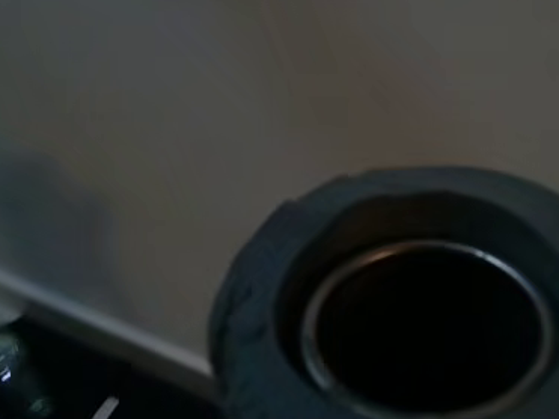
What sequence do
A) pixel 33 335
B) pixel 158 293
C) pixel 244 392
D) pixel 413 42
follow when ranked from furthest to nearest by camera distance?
pixel 33 335, pixel 158 293, pixel 413 42, pixel 244 392

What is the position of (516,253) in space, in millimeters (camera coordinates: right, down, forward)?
(33, 6, 81)

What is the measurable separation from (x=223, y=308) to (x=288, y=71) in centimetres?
28.2

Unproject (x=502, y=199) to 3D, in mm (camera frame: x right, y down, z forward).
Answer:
(30, -1, 79)

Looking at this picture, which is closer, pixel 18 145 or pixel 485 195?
pixel 485 195

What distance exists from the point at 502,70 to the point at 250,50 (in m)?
0.144

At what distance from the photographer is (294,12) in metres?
0.313

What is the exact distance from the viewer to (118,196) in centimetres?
55.2

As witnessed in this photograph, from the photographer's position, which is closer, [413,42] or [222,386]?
[222,386]

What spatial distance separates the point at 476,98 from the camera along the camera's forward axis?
293mm

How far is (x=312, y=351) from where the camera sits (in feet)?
0.257

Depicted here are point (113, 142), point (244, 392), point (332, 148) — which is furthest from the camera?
point (113, 142)

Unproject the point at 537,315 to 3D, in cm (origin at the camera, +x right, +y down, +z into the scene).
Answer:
(3.4, 1.4, 7.8)

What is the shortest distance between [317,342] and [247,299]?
0.011m

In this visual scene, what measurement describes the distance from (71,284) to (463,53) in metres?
0.600

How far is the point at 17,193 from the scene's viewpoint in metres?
0.648

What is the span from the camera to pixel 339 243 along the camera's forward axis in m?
0.086

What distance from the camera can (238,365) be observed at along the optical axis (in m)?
0.074

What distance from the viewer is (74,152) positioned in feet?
1.758

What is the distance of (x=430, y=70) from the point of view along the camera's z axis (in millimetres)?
296

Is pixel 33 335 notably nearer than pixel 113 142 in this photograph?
No

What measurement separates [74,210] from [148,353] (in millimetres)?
238

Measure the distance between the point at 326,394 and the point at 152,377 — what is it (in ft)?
2.485
